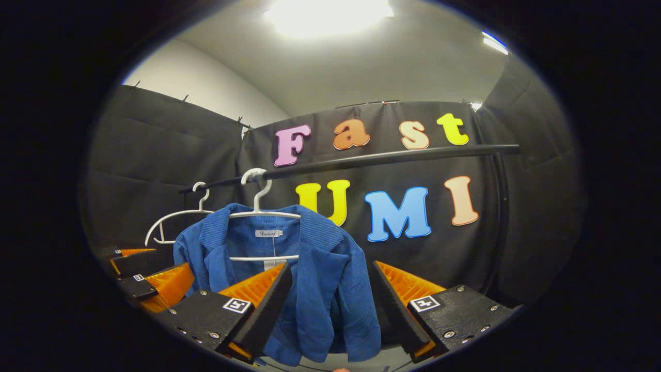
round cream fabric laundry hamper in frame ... No
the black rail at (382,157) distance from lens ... 8.7 inches
